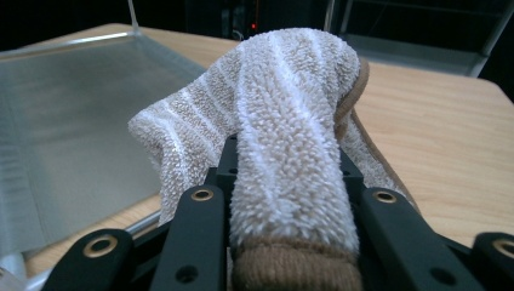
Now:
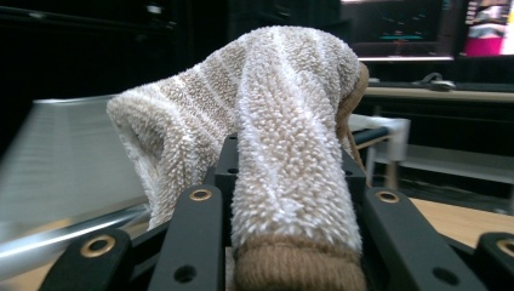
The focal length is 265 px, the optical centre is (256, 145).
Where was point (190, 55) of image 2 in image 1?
out of view
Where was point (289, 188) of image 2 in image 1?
moved
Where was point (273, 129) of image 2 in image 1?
moved
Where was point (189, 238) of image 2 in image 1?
on the gripper
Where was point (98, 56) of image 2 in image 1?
out of view
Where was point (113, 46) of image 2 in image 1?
out of view
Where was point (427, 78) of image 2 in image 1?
out of view
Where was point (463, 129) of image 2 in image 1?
[433, 21]
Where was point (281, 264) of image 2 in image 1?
moved
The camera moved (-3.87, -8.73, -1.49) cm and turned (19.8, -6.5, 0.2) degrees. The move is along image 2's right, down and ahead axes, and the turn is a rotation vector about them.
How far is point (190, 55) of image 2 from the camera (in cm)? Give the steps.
Match in image 1: out of view, so can't triangulate
Depth ≈ 152.3 cm
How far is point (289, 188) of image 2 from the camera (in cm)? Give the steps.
Match in image 1: it moved, so can't triangulate
Depth ≈ 6.8 cm
